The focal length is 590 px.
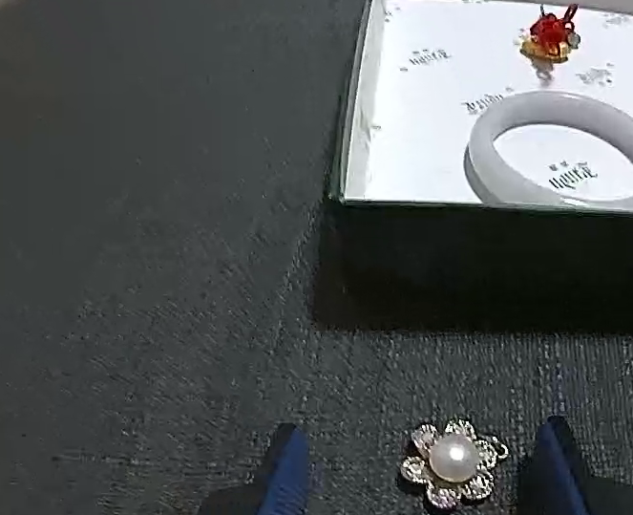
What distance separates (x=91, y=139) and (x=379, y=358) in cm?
15.9

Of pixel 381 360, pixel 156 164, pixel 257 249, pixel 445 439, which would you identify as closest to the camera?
pixel 445 439

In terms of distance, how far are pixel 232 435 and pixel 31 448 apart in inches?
2.21

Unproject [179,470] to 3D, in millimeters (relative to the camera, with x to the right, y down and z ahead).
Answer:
(-33, 48, 127)

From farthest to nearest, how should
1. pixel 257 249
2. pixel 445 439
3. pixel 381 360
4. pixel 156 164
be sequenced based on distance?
pixel 156 164 > pixel 257 249 > pixel 381 360 > pixel 445 439

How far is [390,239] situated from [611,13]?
0.750 feet

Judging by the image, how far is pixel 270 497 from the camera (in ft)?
0.299

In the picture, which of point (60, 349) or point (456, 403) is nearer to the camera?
point (456, 403)

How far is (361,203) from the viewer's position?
12.8 centimetres

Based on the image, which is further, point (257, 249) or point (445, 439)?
point (257, 249)

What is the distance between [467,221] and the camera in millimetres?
126

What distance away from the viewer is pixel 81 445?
0.134m

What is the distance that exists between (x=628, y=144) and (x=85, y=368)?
18.9cm

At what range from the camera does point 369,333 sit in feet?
0.483

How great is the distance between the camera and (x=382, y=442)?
12.7 centimetres

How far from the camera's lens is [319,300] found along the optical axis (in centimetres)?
15.7

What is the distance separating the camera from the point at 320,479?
0.122 meters

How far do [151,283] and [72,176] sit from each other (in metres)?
0.075

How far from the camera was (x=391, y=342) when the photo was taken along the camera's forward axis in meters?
0.145

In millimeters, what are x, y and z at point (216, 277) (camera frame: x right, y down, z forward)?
(-29, 6, 167)

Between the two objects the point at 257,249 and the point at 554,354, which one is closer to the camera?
the point at 554,354

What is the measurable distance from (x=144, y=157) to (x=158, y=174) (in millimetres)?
15

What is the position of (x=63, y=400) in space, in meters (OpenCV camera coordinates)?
(-0.069, 0.036, 0.143)
